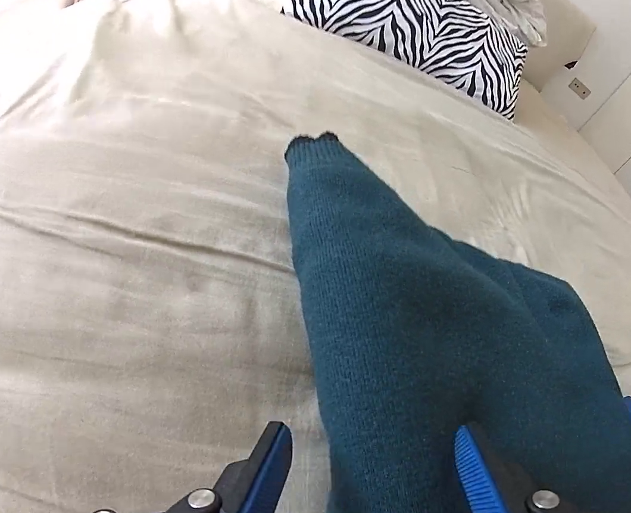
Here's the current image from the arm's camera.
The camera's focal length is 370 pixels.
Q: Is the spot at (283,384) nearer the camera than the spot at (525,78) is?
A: Yes.
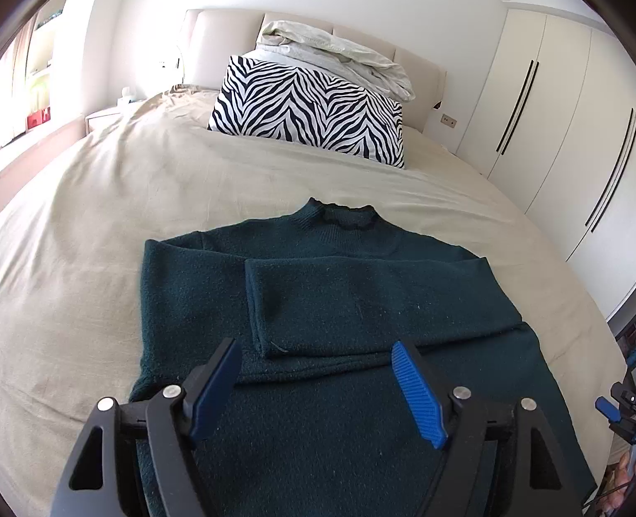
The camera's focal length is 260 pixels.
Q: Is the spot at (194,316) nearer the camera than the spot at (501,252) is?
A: Yes.
